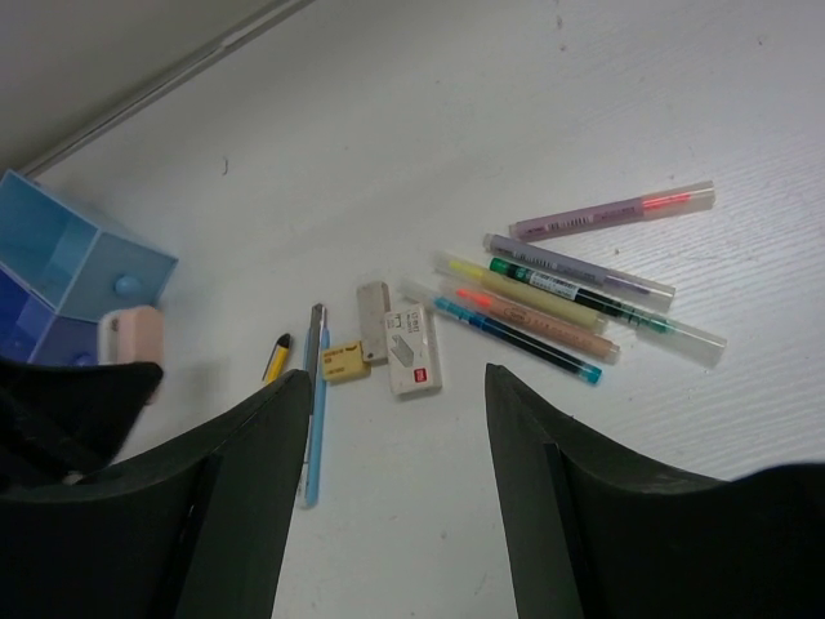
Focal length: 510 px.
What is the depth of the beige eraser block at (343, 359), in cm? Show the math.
Physical size ≈ 2.4 cm
Edges: (340, 346), (349, 380)
Size in the image = √((349 - 340)² + (380 - 346)²) = 35 px
Depth = focal length · physical size / size in the image = 510 · 2.4 / 35 = 35.0 cm
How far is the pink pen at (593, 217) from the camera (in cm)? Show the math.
Physical size ≈ 11.8 cm
Edges: (511, 234), (715, 194)
Size in the image = √((715 - 511)² + (234 - 194)²) = 208 px
Depth = focal length · physical size / size in the image = 510 · 11.8 / 208 = 28.9 cm
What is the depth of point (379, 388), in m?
0.350
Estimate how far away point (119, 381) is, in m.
0.298
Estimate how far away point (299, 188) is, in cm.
41.5
